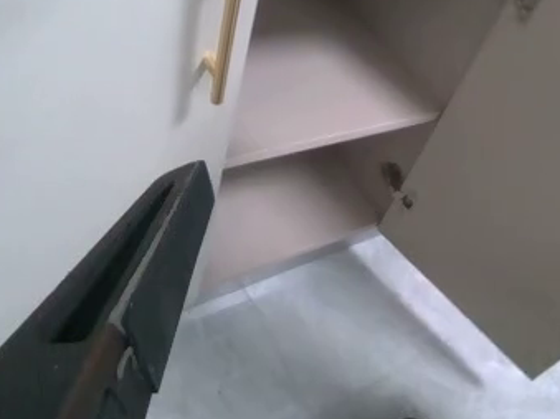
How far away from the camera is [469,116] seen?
76.1cm

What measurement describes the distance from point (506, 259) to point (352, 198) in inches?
13.14

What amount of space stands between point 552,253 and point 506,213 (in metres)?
0.089

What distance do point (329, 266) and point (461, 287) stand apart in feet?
0.888

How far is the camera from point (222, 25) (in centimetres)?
45.1

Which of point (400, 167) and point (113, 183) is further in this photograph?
point (400, 167)

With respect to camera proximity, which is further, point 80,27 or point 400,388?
point 400,388

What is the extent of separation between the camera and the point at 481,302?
0.890m

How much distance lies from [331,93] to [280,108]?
9.4 centimetres

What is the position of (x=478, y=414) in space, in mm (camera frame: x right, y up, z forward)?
(384, -401, 1004)

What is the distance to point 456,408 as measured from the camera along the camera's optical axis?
99.7 cm

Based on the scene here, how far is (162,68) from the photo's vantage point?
45.6cm

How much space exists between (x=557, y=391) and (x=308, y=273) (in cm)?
60.8

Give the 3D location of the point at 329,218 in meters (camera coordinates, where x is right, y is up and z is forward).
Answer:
(0.094, -0.016, 1.010)

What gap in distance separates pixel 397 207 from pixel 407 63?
25.9 cm

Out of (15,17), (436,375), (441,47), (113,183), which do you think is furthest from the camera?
(436,375)

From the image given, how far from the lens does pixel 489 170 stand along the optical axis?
0.771 meters

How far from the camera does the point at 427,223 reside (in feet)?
3.020

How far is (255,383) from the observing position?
919mm

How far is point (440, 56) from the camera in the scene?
0.784 m

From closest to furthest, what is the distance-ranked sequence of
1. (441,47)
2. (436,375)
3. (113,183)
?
(113,183) < (441,47) < (436,375)

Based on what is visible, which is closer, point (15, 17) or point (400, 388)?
point (15, 17)

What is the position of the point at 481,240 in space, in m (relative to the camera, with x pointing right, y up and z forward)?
(0.326, -0.049, 0.835)
